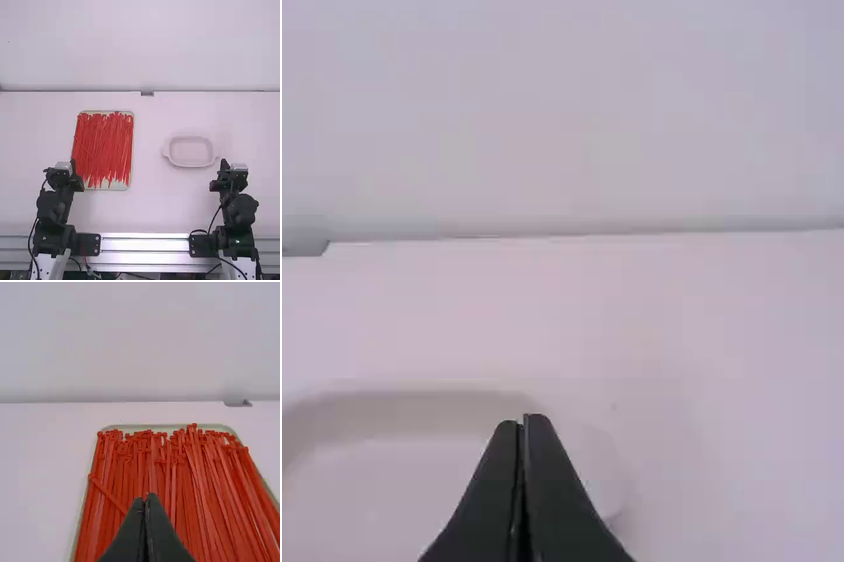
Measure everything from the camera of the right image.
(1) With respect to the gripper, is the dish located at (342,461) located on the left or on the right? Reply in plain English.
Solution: To center on the dish located at (342,461), the arm must translate left.
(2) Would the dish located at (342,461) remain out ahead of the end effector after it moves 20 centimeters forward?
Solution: no
